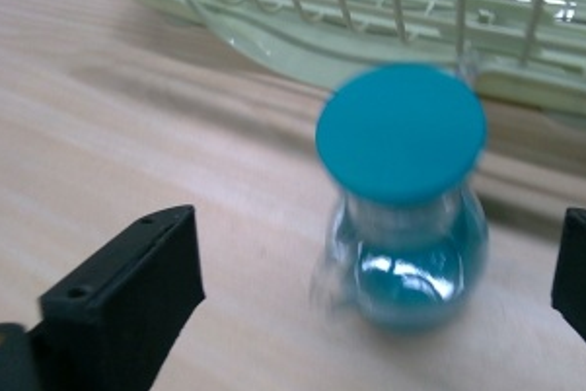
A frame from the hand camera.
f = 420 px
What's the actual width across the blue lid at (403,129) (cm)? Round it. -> 4 cm
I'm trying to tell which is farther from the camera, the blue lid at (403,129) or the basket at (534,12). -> the basket
